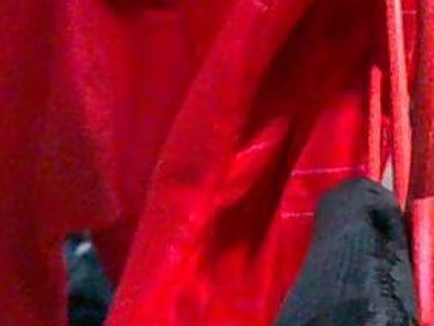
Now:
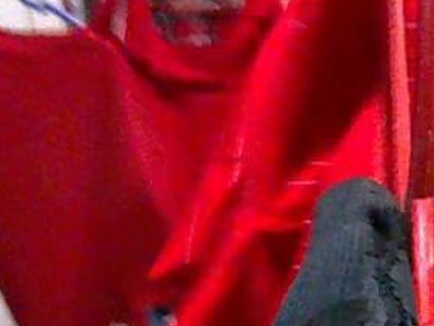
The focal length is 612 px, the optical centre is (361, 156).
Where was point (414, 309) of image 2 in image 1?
on the gripper
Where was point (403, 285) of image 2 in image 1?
on the gripper
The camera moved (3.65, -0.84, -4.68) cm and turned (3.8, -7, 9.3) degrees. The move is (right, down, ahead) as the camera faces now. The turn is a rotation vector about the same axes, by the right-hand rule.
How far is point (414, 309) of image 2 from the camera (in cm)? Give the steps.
Match in image 1: it moves with the camera, so can't triangulate
Depth by eye ≈ 6.6 cm
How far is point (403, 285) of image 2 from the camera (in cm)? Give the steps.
Match in image 1: it moves with the camera, so can't triangulate
Depth by eye ≈ 6.7 cm
